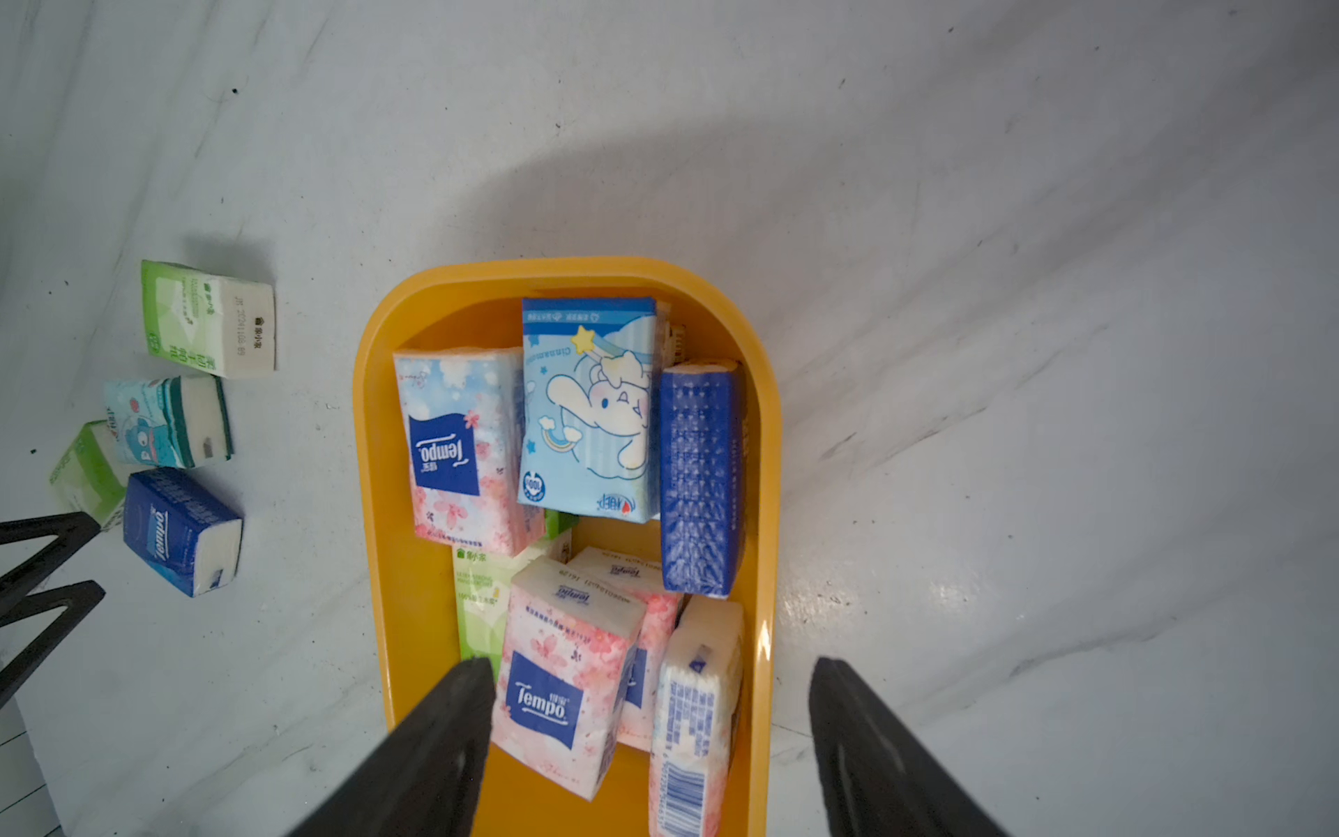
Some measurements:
Operator: Longest visible extent of the boxed green packet at (206, 315)? Answer in centimetres.
Robot: 7.4 centimetres
Operator: I need the width of the boxed green packet at (206, 315). Answer in centimetres.
Robot: 5.2 centimetres
Operator: For the boxed green packet at (206, 315) and the yellow-orange plastic storage box, which is farther from the camera?
Robot: the boxed green packet
